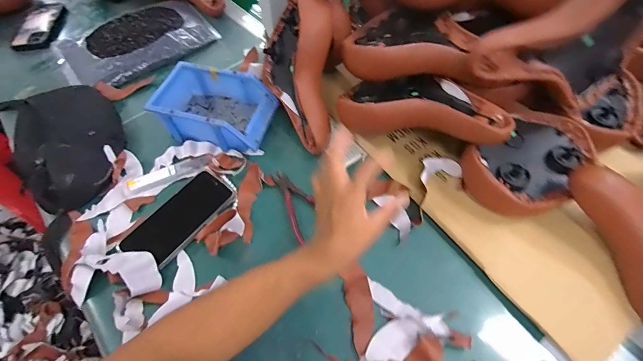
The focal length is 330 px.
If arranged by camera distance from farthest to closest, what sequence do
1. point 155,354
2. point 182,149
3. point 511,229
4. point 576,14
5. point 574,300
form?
point 182,149 → point 511,229 → point 574,300 → point 576,14 → point 155,354

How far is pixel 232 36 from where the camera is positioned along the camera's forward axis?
743 millimetres

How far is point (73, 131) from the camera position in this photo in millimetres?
571

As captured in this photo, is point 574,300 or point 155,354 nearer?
point 155,354

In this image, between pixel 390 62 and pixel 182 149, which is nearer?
pixel 390 62

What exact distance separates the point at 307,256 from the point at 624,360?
0.401 metres

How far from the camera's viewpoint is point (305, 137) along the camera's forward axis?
0.540 metres

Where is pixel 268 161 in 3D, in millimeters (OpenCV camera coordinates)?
(-89, -31, 553)

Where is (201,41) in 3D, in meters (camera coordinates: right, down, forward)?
(-0.265, -0.308, 0.729)

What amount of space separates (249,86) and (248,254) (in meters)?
0.291

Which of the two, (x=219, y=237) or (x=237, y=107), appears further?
(x=237, y=107)

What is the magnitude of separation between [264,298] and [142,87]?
0.529 metres

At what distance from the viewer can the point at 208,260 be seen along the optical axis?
46.3 cm

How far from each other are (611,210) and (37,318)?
1.329 meters

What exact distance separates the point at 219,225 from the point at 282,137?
188 mm

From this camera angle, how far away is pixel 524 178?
0.446m

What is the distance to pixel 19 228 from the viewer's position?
1.279 metres

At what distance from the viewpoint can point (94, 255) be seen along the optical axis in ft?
1.490

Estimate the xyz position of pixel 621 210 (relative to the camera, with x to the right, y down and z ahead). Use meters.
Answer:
(0.375, 0.038, 0.411)

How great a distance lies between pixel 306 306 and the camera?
44.3 centimetres

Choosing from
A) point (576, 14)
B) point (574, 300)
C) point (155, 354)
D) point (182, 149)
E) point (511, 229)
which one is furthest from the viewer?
point (182, 149)

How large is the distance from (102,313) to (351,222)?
14.05 inches

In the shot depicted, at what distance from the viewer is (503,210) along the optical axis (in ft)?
1.473
